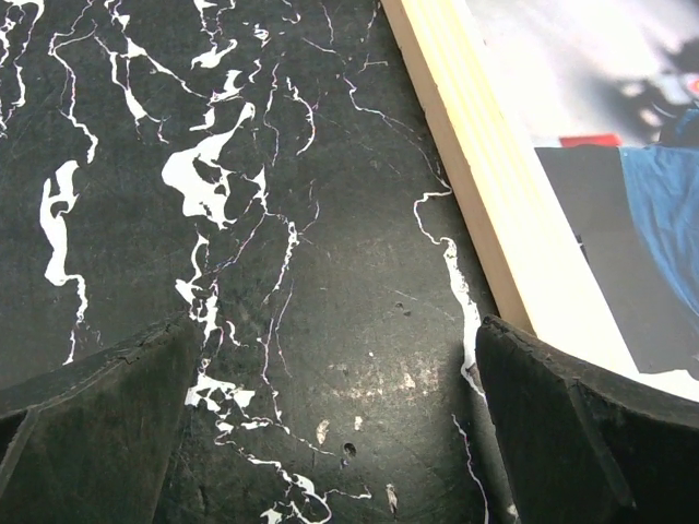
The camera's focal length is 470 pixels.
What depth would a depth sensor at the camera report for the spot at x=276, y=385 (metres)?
0.153 m.
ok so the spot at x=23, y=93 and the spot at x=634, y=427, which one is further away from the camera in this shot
The spot at x=23, y=93.
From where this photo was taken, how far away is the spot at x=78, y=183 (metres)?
0.180 m.
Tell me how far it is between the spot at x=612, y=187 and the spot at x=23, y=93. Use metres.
0.242 m.
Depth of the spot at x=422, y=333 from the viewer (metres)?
0.162 m.
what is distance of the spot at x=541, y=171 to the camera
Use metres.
0.175 m.
